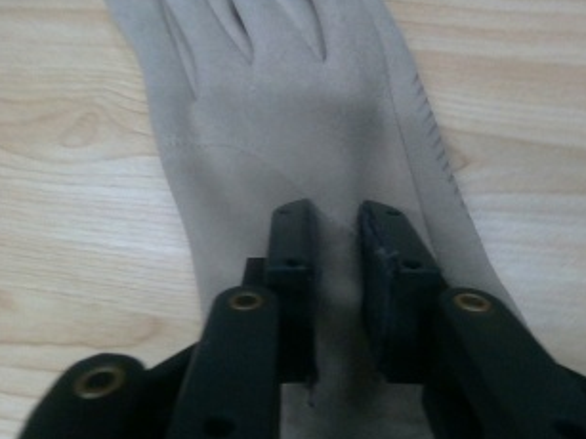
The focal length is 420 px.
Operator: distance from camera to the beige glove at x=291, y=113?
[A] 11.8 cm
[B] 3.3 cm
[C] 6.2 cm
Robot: A
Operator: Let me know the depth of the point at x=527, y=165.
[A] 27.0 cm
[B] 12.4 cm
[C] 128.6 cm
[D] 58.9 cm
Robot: B
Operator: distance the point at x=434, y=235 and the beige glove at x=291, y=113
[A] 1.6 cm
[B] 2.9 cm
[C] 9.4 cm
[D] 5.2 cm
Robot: D
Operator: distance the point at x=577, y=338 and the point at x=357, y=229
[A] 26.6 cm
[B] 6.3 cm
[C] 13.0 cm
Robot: B
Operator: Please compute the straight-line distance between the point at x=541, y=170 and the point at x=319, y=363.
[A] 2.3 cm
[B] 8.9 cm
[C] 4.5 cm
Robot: B
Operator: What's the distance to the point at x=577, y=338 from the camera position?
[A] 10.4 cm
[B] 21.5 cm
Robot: A
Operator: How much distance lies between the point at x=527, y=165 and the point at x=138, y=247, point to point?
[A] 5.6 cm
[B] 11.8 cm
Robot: B
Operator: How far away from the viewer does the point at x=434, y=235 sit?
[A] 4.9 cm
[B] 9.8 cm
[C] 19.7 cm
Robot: B
